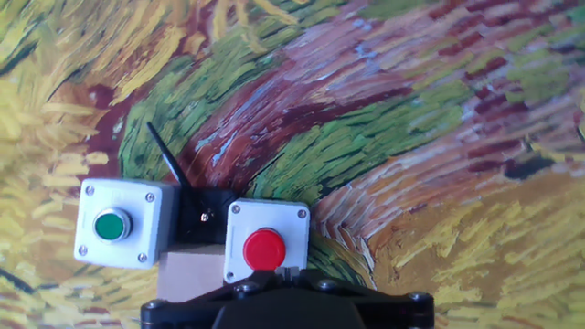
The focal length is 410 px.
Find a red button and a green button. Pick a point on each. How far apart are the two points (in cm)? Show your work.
Red button: pixel (263, 249), depth ≈ 32.7 cm
Green button: pixel (110, 225), depth ≈ 34.3 cm
Difference in the image plane ≈ 12.9 cm
Depth difference = 34.3 − 32.7 = 1.6 cm
Straight-line distance = √(difference in the image plane² + depth difference²) = √(12.9² + 1.6²) = 13.0 cm
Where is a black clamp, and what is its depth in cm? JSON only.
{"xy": [203, 216], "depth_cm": 39.7}
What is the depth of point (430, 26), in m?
0.427
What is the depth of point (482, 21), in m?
0.426
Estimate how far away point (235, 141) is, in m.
0.425
